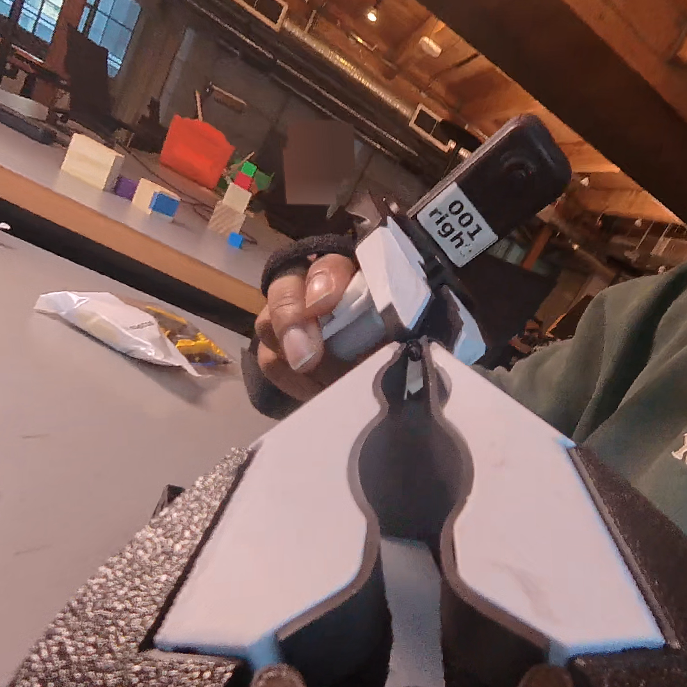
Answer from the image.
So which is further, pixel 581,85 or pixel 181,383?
pixel 581,85
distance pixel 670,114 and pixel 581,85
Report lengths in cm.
82.5 cm
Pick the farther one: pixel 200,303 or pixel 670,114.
pixel 670,114
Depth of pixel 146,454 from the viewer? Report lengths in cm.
34.3 cm
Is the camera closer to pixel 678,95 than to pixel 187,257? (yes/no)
no
